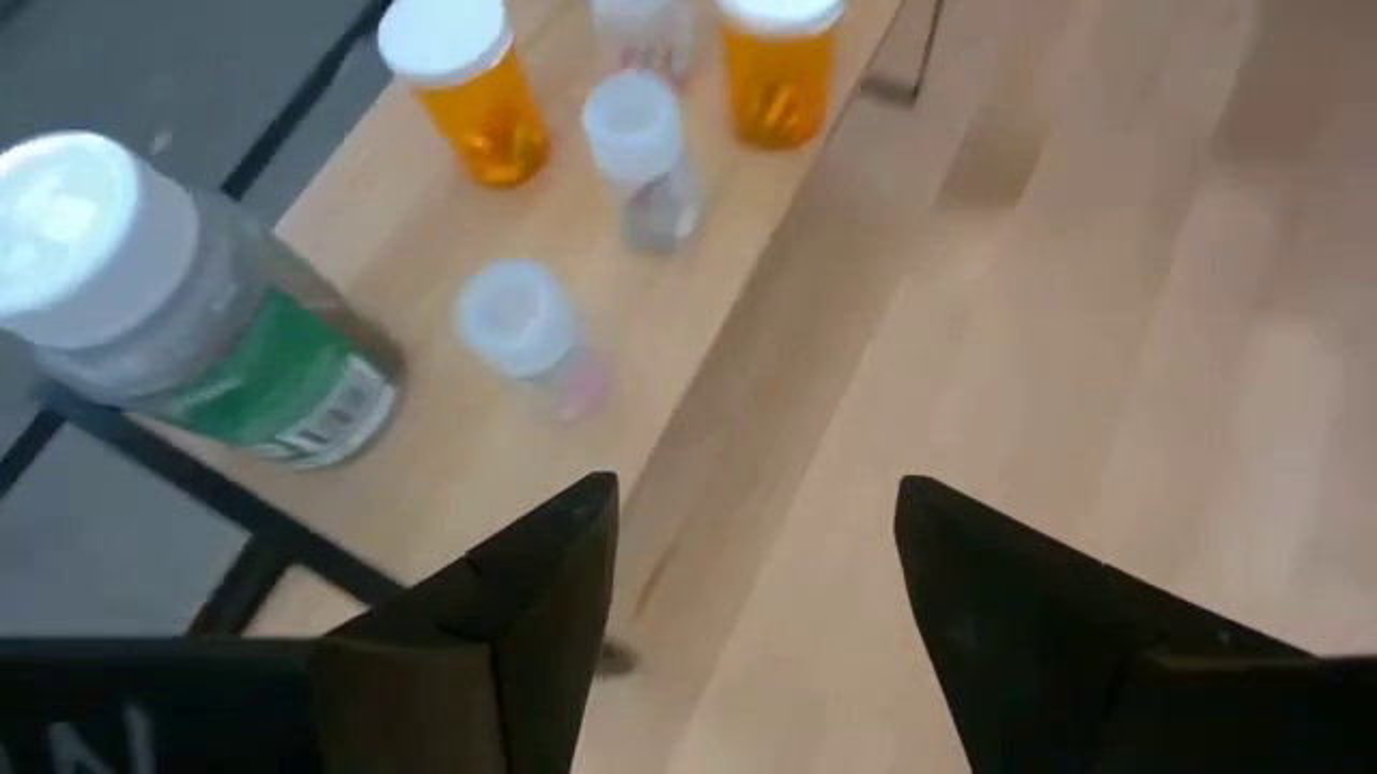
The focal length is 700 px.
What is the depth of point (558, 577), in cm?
7.8
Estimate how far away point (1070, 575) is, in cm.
7.1
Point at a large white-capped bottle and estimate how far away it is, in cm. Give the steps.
Pixel: (181, 323)
Edge pixels: (130, 412), (237, 203)
Span in the image = sqrt((237 - 130)^2 + (412 - 203)^2) = 235 px
Physical span: about 6.2 cm
Distance = focal length * physical span / span in the image = 700 * 6.2 / 235 = 18.5 cm
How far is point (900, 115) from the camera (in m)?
0.458
